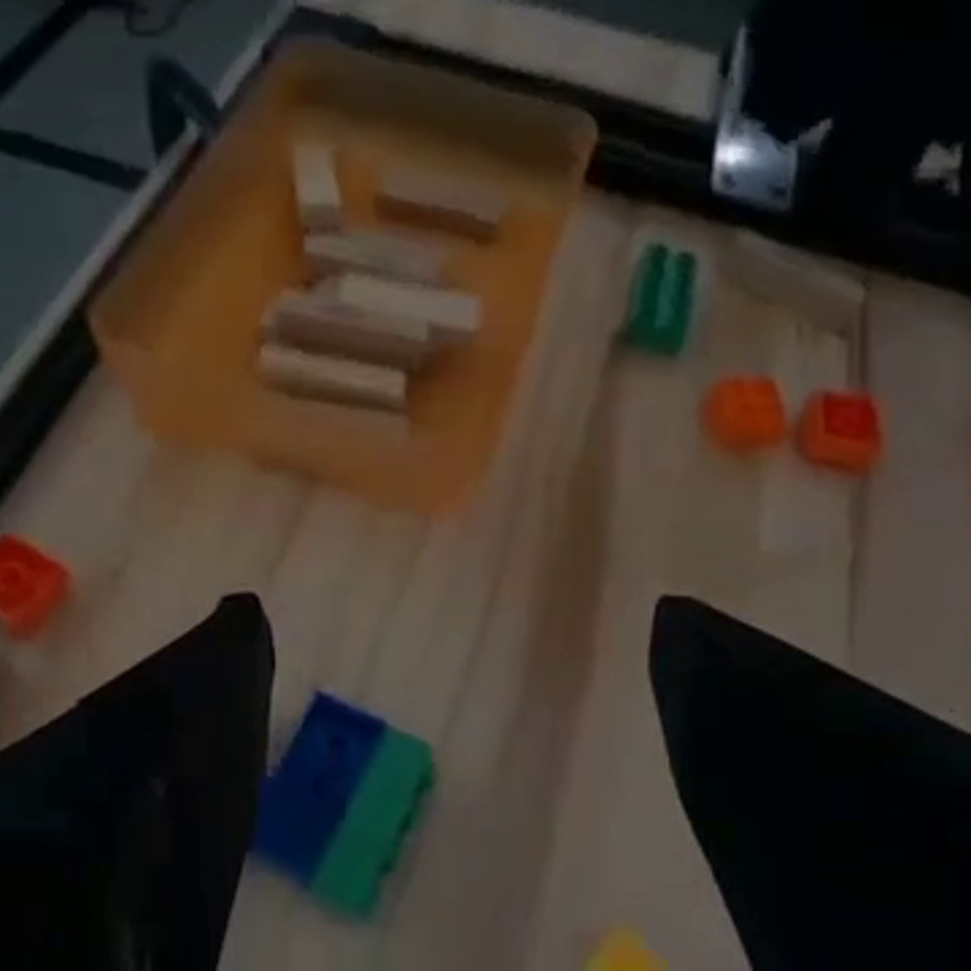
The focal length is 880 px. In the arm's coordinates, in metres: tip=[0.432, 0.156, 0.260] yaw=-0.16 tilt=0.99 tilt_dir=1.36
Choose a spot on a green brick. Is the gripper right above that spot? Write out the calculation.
Green brick: pixel (362, 853)
Spot straight below the gripper: (370, 966)
Offset right in the picture ≈ -0.005 m
Offset up in the picture ≈ 0.030 m
Picture right, in the arm's axes = (cos(yaw), sin(yaw)) = (cos(-0.16), sin(-0.16)) = (0.987, -0.159)
Picture up, in the arm's axes = (-sin(yaw), cos(yaw)) = (0.159, 0.987)
Move = offset right * picture right + offset up * picture up = -0.005 * (0.987, -0.159) + 0.030 * (0.159, 0.987) = (0.000, 0.030) m
Goal = tip + move = (0.432, 0.156) + (0.000, 0.030) = (0.432, 0.186) m
Distance to move = sqrt(0.000^2 + 0.030^2) = 0.030 m
Lined up (within 0.02 m)? 0.030 >= 0.02, so no
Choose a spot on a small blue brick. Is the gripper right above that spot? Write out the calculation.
Small blue brick: pixel (314, 780)
Spot straight below the gripper: (370, 966)
Offset right in the picture ≈ -0.023 m
Offset up in the picture ≈ 0.057 m
Picture right, in the arm's axes = (cos(yaw), sin(yaw)) = (cos(-0.16), sin(-0.16)) = (0.987, -0.159)
Picture up, in the arm's axes = (-sin(yaw), cos(yaw)) = (0.159, 0.987)
Move = offset right * picture right + offset up * picture up = -0.023 * (0.987, -0.159) + 0.057 * (0.159, 0.987) = (-0.014, 0.060) m
Goal = tip + move = (0.432, 0.156) + (-0.014, 0.060) = (0.418, 0.216) m
Distance to move = sqrt((-0.014)^2 + 0.060^2) = 0.062 m
Lined up (within 0.02 m)? 0.062 >= 0.02, so no
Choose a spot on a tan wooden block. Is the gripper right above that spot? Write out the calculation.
Tan wooden block: pixel (314, 376)
Spot straight below the gripper: (370, 966)
Offset right in the picture ≈ -0.034 m
Offset up in the picture ≈ 0.247 m
Picture right, in the arm's axes = (cos(yaw), sin(yaw)) = (cos(-0.16), sin(-0.16)) = (0.987, -0.159)
Picture up, in the arm's axes = (-sin(yaw), cos(yaw)) = (0.159, 0.987)
Move = offset right * picture right + offset up * picture up = -0.034 * (0.987, -0.159) + 0.247 * (0.159, 0.987) = (0.006, 0.249) m
Goal = tip + move = (0.432, 0.156) + (0.006, 0.249) = (0.438, 0.405) m
Distance to move = sqrt(0.006^2 + 0.249^2) = 0.249 m
Lined up (within 0.02 m)? 0.249 >= 0.02, so no
